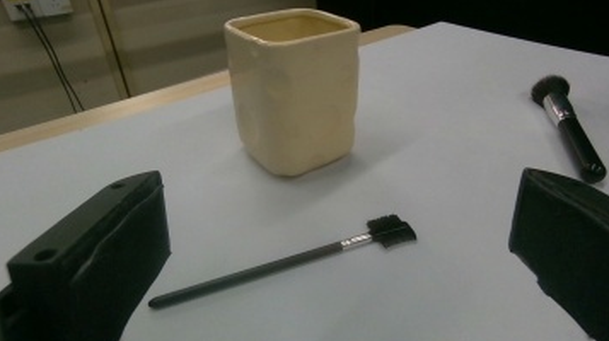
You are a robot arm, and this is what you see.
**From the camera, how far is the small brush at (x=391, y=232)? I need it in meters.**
0.239 m

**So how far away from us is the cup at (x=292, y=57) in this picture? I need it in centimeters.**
23.3 cm

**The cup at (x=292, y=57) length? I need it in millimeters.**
132 mm

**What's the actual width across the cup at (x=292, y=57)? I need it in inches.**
3.7 in

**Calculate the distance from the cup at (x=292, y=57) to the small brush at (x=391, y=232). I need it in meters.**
0.129 m

